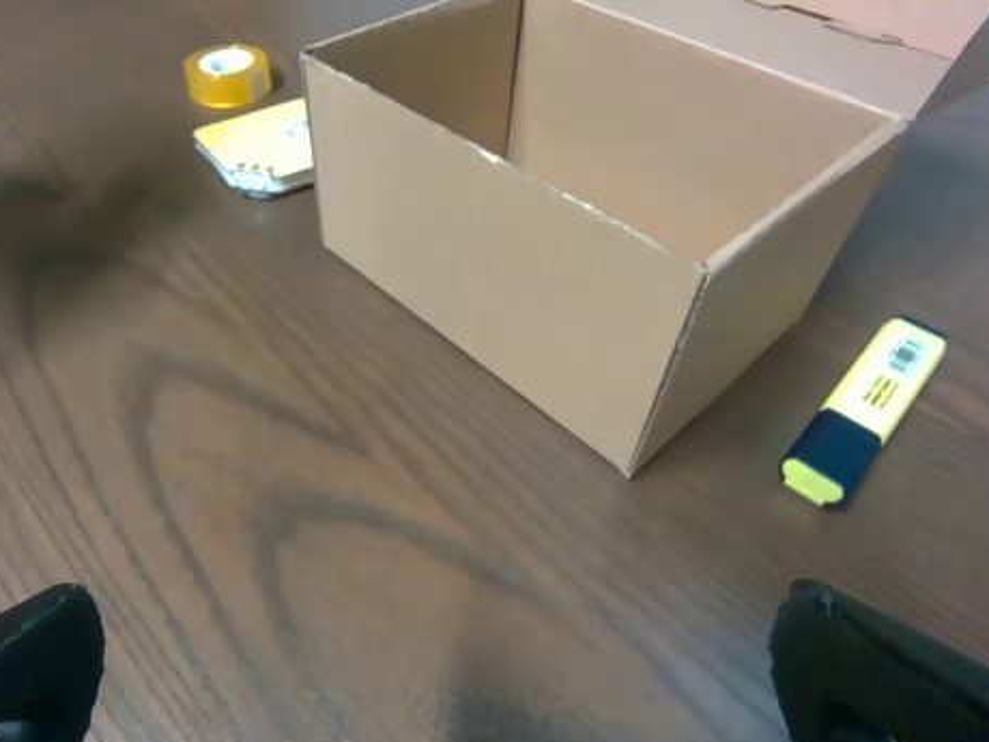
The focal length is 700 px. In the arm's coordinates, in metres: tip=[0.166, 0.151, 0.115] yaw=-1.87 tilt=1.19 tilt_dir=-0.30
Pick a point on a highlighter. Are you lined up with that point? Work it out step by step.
Highlighter: pixel (865, 405)
Spot straight below the gripper: below the picture
Gap right in the picture: about 0.169 m
Gap up in the picture: about 0.141 m
Picture right, in the arm's axes = (cos(yaw), sin(yaw)) = (cos(-1.87), sin(-1.87)) = (-0.295, -0.956)
Picture up, in the arm's axes = (-sin(yaw), cos(yaw)) = (0.956, -0.295)
Move = gap right * picture right + gap up * picture up = 0.169 * (-0.295, -0.956) + 0.141 * (0.956, -0.295) = (0.085, -0.203) m
Target = tip + move = (0.166, 0.151) + (0.085, -0.203) = (0.251, -0.052) m
Distance to move = sqrt(0.085^2 + (-0.203)^2) = 0.220 m
Lined up (within 0.02 m)? 0.220 >= 0.02, so no
